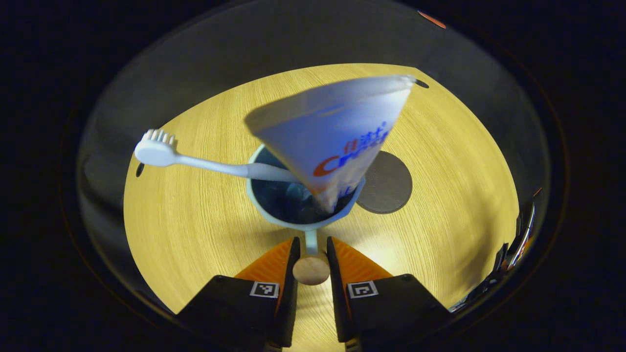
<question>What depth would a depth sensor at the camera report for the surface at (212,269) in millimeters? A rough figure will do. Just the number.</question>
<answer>171</answer>
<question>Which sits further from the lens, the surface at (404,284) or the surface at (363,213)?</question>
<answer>surface at (363,213)</answer>
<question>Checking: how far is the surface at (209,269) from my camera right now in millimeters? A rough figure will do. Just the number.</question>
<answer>171</answer>
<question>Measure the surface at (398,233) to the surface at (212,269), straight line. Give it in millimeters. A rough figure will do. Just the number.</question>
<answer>291</answer>
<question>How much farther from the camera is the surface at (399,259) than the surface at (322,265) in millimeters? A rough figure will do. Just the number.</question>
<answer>85</answer>
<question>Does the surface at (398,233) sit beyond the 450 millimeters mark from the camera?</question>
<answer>no</answer>
